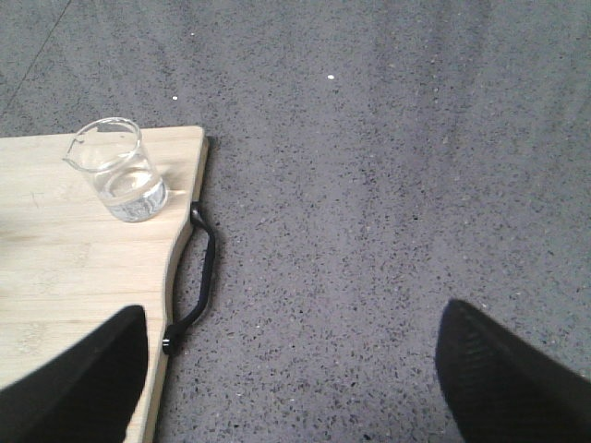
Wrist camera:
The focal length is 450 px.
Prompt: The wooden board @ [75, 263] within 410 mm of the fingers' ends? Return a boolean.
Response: true

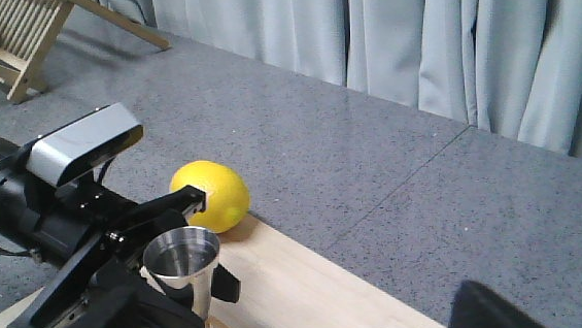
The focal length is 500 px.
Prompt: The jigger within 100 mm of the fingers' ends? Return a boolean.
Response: false

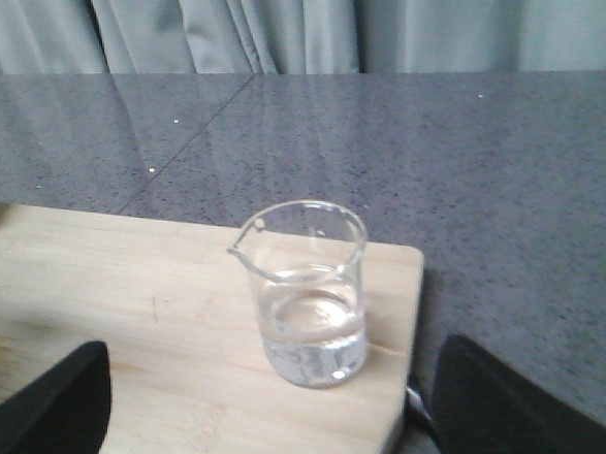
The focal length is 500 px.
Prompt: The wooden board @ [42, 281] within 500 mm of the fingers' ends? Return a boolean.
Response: true

